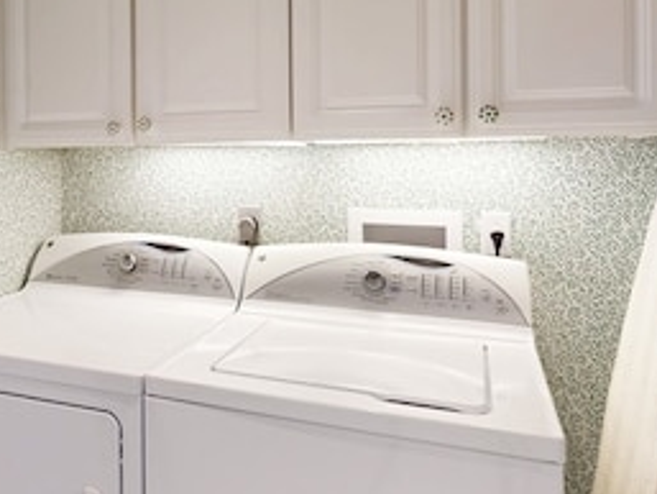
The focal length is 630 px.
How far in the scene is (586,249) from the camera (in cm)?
180

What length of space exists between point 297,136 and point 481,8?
506 millimetres

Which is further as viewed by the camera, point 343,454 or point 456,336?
point 456,336

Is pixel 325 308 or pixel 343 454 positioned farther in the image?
pixel 325 308

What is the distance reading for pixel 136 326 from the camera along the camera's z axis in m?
1.55

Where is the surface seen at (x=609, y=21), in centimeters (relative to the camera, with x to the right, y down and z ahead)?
(58, -49, 142)

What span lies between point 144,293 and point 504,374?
0.98 metres

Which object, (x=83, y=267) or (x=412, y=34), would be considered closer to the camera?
(x=412, y=34)

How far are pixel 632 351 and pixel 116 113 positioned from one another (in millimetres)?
1313

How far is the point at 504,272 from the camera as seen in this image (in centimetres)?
166

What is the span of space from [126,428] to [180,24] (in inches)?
39.0

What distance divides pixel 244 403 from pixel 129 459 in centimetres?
28

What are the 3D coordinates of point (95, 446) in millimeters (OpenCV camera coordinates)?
(-479, 400, 1259)

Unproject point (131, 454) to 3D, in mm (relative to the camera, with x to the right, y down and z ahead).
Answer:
(-398, 404, 1243)

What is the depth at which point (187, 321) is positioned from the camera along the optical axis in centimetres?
162

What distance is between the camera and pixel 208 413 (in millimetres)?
1200

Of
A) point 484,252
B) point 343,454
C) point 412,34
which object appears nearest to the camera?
point 343,454

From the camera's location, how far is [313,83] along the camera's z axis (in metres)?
1.52

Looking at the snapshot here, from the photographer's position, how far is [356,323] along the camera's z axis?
1631 millimetres

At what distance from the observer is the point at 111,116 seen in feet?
5.30

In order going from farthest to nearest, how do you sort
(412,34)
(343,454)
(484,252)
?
(484,252) > (412,34) > (343,454)

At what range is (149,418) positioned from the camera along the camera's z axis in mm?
1229

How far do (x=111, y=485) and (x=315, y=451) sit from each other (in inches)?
17.1
